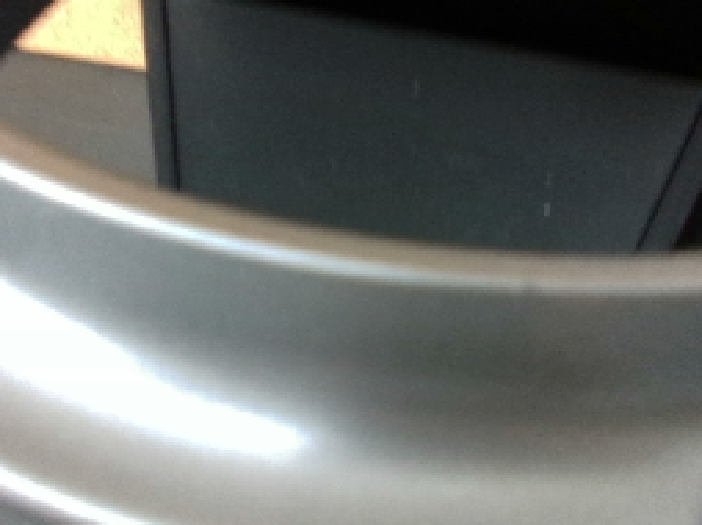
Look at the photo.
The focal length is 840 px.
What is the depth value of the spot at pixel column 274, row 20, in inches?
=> 6.8 in
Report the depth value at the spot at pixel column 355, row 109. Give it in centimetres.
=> 18.3 cm
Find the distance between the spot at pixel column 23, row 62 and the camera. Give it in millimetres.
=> 550 mm
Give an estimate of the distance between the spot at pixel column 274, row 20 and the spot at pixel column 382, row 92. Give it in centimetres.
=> 2.7 cm
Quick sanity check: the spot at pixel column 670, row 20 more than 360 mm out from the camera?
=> No
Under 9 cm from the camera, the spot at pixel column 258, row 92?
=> No
